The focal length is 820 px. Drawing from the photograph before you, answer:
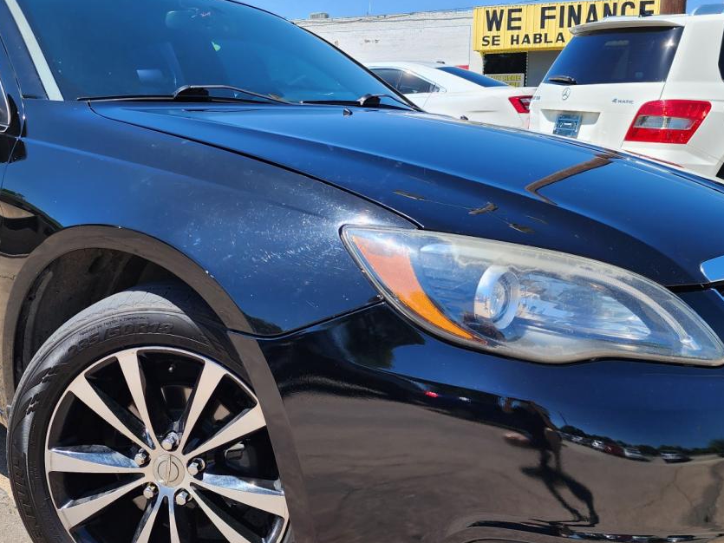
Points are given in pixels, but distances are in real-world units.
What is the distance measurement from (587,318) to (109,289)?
3.78 feet

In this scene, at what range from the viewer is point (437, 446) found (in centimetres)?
141

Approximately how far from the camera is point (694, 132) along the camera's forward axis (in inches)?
233

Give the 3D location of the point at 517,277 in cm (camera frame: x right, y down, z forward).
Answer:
(27, 1, 147)

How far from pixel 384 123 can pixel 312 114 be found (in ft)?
0.66

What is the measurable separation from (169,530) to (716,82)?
5.51m

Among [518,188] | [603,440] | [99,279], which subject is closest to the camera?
[603,440]

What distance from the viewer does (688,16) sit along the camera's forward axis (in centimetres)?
616

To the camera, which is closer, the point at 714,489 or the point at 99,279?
the point at 714,489

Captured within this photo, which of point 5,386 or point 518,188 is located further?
point 5,386

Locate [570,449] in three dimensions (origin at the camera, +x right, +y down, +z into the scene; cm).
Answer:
(34, 29, 137)

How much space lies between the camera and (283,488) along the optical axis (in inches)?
61.2

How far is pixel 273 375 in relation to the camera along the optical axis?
1.51 meters

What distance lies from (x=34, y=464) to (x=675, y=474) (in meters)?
1.35

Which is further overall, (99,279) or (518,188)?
(99,279)

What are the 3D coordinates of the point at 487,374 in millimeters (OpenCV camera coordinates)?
(206, 169, 1385)

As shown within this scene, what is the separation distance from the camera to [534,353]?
1.40 meters

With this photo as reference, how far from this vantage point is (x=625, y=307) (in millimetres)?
1480

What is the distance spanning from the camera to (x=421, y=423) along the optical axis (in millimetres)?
1410

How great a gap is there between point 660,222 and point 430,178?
0.48 m

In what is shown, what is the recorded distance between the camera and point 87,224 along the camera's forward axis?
180cm

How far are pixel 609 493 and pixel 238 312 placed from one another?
72cm

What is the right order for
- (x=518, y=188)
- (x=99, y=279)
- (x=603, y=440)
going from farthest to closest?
1. (x=99, y=279)
2. (x=518, y=188)
3. (x=603, y=440)
